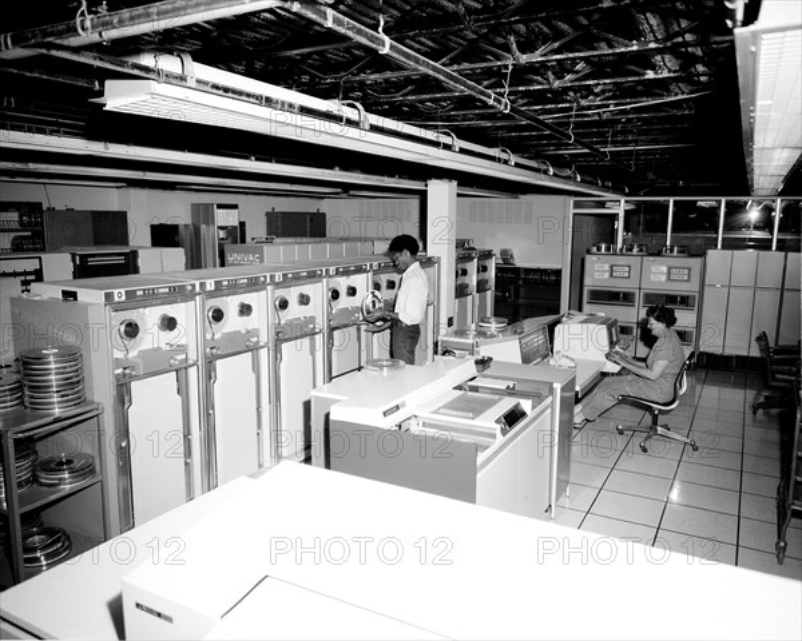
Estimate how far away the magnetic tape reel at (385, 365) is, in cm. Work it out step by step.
Endpoints: (365, 366), (405, 366)
Real size ≈ 25.6 cm
Apparent size = 405 − 365 = 40 px
Focal length ≈ 590 px
Distance from the camera = focal length × real size / apparent size = 590 × 25.6 / 40 = 377.6 cm
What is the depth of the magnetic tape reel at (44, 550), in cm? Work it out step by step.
Endpoints: (22, 547), (72, 547)
Real size ≈ 31.9 cm
Apparent size = 72 − 22 = 50 px
Distance from the camera = focal length × real size / apparent size = 590 × 31.9 / 50 = 376.4 cm
